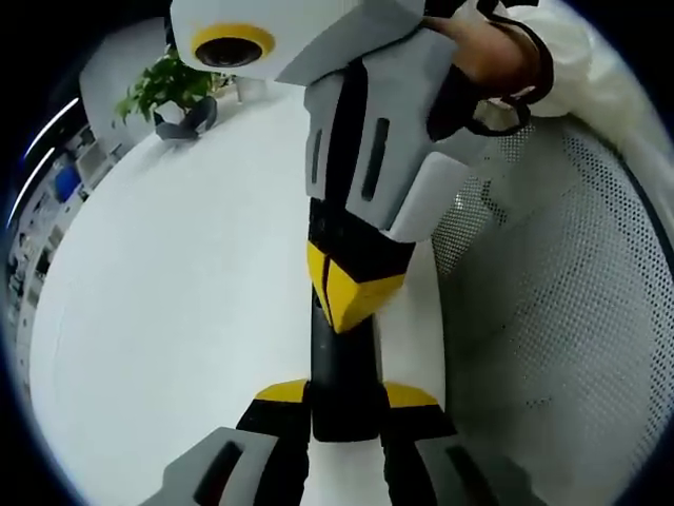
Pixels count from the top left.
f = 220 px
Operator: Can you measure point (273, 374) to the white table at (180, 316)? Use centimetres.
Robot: Around 9.8 centimetres
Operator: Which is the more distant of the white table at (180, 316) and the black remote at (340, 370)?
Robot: The white table
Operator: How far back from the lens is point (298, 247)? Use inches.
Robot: Around 7.2 inches
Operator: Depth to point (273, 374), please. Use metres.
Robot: Around 0.128 metres
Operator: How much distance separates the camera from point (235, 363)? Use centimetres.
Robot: Around 13.1 centimetres
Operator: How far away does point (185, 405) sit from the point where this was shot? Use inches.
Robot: Around 4.3 inches
